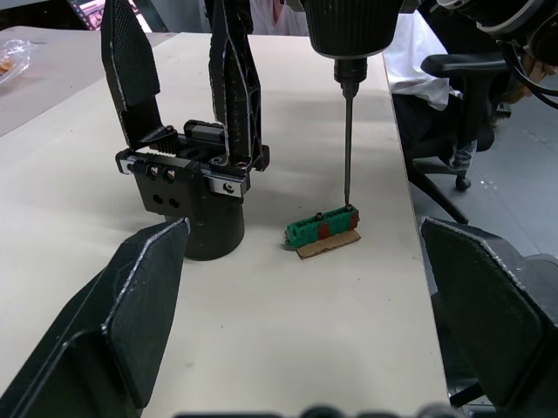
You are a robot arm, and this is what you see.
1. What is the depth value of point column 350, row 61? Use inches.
5.9 in
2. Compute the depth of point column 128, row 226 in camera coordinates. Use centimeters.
23.4 cm
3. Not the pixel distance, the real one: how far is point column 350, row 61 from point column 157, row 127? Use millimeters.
111 mm
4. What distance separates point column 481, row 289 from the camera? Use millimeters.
73 mm
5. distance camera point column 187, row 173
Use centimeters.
16.1 cm
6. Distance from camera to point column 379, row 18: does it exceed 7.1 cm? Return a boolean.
true
